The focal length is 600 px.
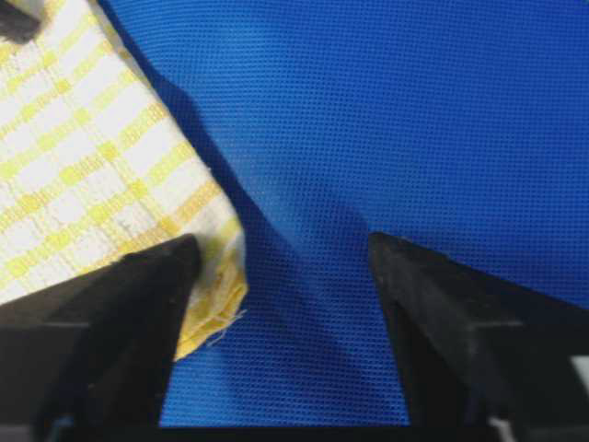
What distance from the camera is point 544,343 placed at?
83 mm

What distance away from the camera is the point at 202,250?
0.519 feet

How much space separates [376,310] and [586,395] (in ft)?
0.279

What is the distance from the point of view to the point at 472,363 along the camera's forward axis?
92 millimetres

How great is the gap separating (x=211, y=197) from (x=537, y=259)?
9.0cm

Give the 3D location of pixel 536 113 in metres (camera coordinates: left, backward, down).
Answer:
(-0.071, -0.173, -0.033)

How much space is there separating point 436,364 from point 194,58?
116mm

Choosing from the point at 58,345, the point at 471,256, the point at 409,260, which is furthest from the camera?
the point at 471,256

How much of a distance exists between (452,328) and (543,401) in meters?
0.023

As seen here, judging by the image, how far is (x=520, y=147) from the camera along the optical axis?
0.560 feet

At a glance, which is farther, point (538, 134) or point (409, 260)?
point (538, 134)

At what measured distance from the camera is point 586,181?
16.6cm

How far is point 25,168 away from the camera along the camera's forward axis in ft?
0.566

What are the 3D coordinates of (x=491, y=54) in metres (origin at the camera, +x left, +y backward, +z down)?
(-0.060, -0.179, -0.052)

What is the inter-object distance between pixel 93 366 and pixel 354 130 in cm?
11.3

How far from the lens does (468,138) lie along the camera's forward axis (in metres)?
0.175

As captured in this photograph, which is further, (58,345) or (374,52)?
(374,52)

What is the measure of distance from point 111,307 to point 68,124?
0.096 m

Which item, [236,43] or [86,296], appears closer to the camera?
[86,296]

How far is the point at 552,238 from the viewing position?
0.535ft

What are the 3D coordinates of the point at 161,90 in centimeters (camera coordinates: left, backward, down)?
(3.9, -18.2, -4.2)

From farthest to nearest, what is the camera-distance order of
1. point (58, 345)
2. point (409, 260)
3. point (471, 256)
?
point (471, 256)
point (409, 260)
point (58, 345)

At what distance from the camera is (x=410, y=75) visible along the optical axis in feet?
0.593
